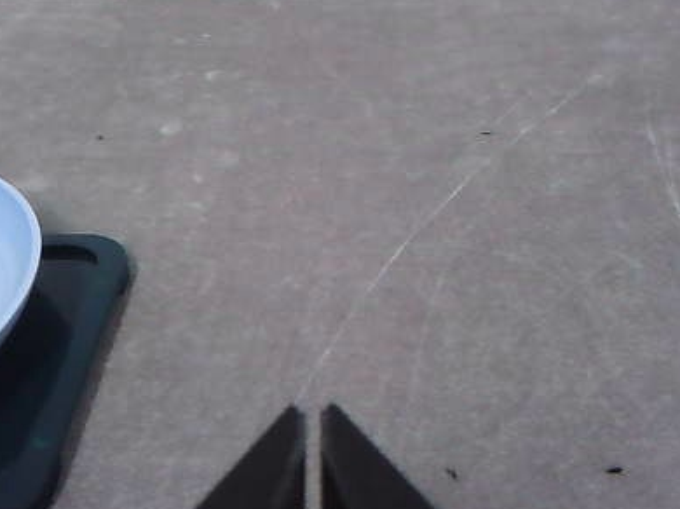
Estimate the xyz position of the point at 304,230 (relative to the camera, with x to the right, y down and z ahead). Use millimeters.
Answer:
(-17, -11, 380)

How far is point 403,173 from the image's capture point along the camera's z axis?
1.403 feet

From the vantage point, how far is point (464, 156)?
0.45 metres

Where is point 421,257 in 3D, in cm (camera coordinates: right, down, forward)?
(3.7, 0.1, 36.4)

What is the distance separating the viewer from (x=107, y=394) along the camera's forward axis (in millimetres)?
289

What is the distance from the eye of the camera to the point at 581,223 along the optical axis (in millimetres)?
389

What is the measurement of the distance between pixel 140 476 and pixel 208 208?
0.17m

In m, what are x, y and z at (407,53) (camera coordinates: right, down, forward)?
(0.049, -0.147, 0.574)

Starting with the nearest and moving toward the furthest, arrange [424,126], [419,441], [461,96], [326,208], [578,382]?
1. [419,441]
2. [578,382]
3. [326,208]
4. [424,126]
5. [461,96]

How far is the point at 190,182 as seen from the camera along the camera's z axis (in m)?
0.42

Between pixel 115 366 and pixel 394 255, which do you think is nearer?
pixel 115 366

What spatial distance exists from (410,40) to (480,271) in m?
0.29

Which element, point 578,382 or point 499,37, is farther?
point 499,37

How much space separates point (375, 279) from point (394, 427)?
3.41 inches

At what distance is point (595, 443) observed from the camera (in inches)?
10.80

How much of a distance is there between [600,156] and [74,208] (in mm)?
287

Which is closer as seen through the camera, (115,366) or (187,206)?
(115,366)

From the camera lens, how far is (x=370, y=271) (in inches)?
13.94

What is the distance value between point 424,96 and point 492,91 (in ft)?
0.15

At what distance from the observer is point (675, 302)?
1.111ft

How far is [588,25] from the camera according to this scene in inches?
24.68

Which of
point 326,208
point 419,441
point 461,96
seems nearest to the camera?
point 419,441

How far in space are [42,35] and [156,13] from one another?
0.312ft
